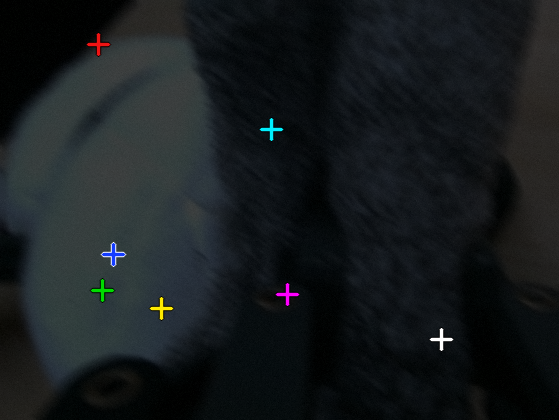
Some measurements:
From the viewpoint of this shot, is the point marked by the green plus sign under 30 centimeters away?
yep
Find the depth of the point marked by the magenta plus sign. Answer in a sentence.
Along the camera's viewing axis, the point marked by the magenta plus sign is 7.5 centimeters out.
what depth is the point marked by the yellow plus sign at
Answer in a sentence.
The estimated depth of the point marked by the yellow plus sign from the camera is 14.1 centimeters.
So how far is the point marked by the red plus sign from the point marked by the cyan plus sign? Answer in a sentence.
The actual distance between the point marked by the red plus sign and the point marked by the cyan plus sign is close to 55.5 centimeters.
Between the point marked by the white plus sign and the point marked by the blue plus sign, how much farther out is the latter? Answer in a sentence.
How much farther the point marked by the blue plus sign is than the point marked by the white plus sign from the camera: 8.2 centimeters.
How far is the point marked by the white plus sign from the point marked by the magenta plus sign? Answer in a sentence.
The distance separating the point marked by the white plus sign and the point marked by the magenta plus sign is roughly 2.6 centimeters.
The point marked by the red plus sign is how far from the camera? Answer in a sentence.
The camera sees the point marked by the red plus sign at a depth of 56.7 centimeters.
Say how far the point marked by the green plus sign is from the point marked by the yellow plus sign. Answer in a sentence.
The distance separating the point marked by the green plus sign and the point marked by the yellow plus sign is roughly 2.3 centimeters.
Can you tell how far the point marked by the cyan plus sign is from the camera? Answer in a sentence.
From the lens, the point marked by the cyan plus sign is about 8.7 centimeters away.
